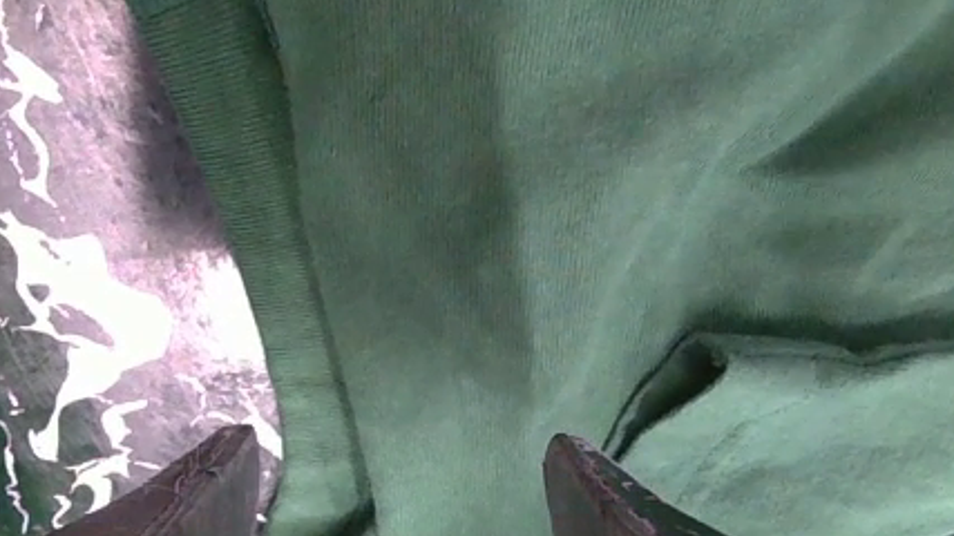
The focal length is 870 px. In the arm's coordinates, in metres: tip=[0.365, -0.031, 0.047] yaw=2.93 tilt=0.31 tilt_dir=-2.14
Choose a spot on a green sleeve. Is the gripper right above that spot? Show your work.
Green sleeve: pixel (635, 202)
Spot straight below the gripper: (397, 417)
Offset right in the image ≈ 0.037 m
Offset up in the image ≈ 0.042 m
Image right, in the arm's axes = (cos(yaw), sin(yaw)) = (cos(2.93), sin(2.93)) = (-0.978, 0.210)
Image up, in the arm's axes = (-sin(yaw), cos(yaw)) = (-0.210, -0.978)
Move = offset right · image right + offset up · image up = 0.037 · (-0.978, 0.210) + 0.042 · (-0.210, -0.978) = (-0.045, -0.033) m
Goal = tip + move = (0.365, -0.031) + (-0.045, -0.033) = (0.320, -0.064) m
Distance to move = √((-0.045)² + (-0.033)²) = 0.056 m
Lined up (within 0.02 m)? 0.056 ≥ 0.02, so no
